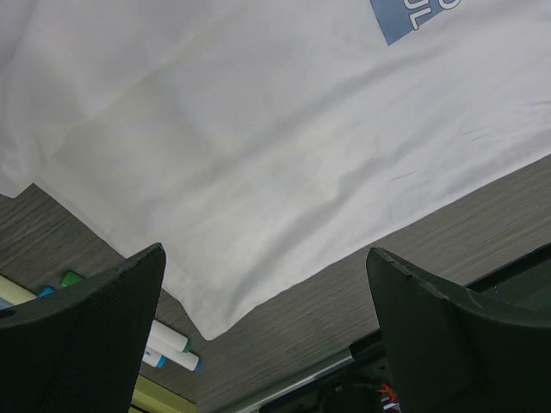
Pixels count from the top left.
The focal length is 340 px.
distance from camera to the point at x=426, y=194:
251 mm
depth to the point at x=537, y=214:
277 mm
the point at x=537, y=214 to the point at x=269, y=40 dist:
257 mm
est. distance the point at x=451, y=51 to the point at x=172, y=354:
312 mm
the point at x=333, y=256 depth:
271 mm
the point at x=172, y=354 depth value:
296 mm
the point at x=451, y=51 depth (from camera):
201 mm
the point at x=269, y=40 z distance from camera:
188 mm
